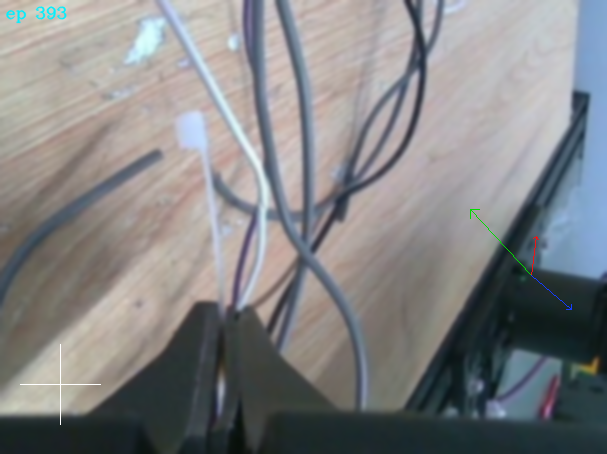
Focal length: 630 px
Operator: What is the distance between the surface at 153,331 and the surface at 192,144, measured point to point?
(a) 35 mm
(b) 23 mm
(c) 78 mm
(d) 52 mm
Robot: d
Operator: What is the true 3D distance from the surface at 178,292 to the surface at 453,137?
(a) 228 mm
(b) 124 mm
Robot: a
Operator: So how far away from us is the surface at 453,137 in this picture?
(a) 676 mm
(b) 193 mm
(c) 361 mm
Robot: c
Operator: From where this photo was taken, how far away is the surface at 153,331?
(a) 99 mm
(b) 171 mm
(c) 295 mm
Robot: b
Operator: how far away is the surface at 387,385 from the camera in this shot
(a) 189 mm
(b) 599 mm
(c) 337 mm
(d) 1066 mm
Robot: c
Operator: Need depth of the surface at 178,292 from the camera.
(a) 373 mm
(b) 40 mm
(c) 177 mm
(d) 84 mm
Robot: c
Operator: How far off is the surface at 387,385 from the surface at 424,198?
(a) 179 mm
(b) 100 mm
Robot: b
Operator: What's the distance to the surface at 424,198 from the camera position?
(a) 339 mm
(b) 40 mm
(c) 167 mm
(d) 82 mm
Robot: a
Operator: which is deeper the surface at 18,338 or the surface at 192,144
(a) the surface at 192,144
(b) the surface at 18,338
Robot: a
